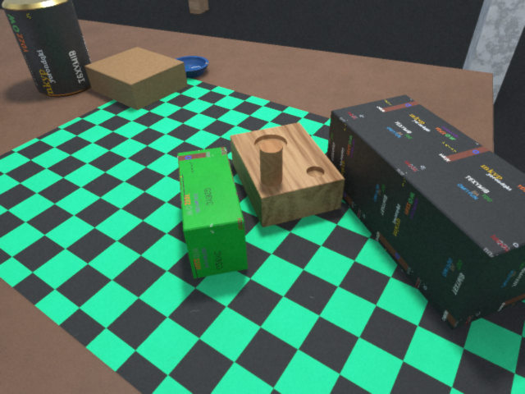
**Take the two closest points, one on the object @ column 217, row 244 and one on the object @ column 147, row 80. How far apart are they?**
7.2 inches.

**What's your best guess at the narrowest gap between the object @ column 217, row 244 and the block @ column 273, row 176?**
0.5 inches.

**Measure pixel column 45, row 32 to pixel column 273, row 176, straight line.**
13.6 inches.

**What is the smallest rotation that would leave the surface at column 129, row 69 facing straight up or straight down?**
0 degrees.

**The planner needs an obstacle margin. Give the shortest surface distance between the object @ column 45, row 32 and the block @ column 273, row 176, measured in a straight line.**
10.2 inches.

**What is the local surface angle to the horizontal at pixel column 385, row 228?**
90 degrees.

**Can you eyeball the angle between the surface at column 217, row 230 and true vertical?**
1 degree.

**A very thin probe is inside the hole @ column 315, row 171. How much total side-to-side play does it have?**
0.6 inches.

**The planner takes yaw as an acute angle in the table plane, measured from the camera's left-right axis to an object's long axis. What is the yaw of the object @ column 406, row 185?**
69 degrees.

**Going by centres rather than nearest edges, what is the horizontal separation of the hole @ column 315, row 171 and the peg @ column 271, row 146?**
1.4 inches.

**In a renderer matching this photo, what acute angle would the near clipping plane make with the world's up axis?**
40 degrees.

